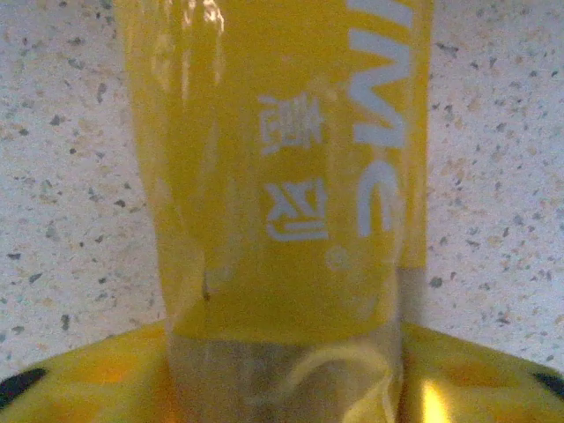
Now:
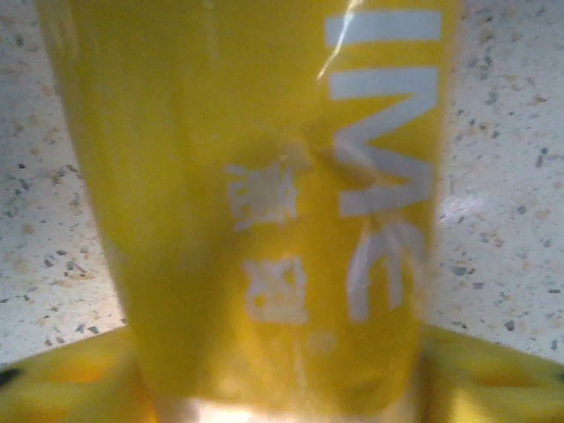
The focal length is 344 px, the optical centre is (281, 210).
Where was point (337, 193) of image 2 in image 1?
moved
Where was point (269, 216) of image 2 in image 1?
moved
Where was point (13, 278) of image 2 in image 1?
out of view
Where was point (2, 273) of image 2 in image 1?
out of view
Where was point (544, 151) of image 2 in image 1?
out of view
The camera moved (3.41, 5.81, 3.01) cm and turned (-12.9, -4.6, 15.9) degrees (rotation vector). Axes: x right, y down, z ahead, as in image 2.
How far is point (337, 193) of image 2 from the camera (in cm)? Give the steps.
Match in image 1: it moved, so can't triangulate
Depth by eye ≈ 6.7 cm
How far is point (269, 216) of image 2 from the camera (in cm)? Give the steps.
Match in image 1: it moved, so can't triangulate
Depth by eye ≈ 6.4 cm
